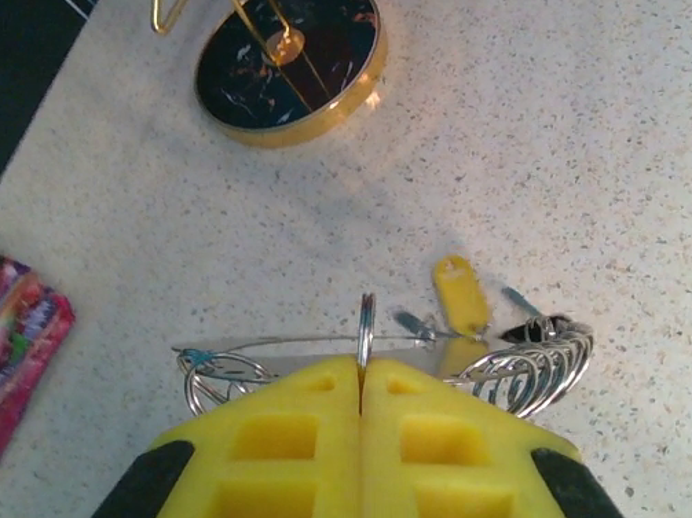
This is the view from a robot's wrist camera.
width of the yellow key at column 462, row 301?
Answer: About 23mm
How long is the yellow key at column 462, row 301, measured along its longest visible side?
Answer: About 46mm
